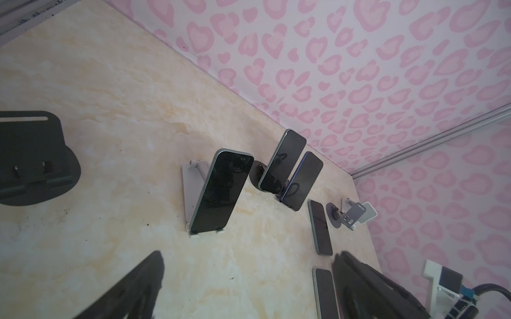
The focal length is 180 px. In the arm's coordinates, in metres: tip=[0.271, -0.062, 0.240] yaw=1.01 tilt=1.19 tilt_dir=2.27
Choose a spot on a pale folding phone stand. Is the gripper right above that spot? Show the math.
Pale folding phone stand: pixel (191, 193)
Where the gripper would land: (141, 283)
Offset right in the picture: about 0.041 m
Offset up in the picture: about 0.133 m
Picture right, in the arm's axes = (cos(yaw), sin(yaw)) = (cos(1.01), sin(1.01)) = (0.532, 0.847)
Picture up, in the arm's axes = (-sin(yaw), cos(yaw)) = (-0.847, 0.532)
Move = offset right * picture right + offset up * picture up = 0.041 * (0.532, 0.847) + 0.133 * (-0.847, 0.532) = (-0.091, 0.105) m
Goal = tip + move = (0.271, -0.062) + (-0.091, 0.105) = (0.180, 0.043) m
Distance to move = sqrt((-0.091)^2 + 0.105^2) = 0.139 m
Lined up (within 0.02 m)? 0.139 >= 0.02, so no
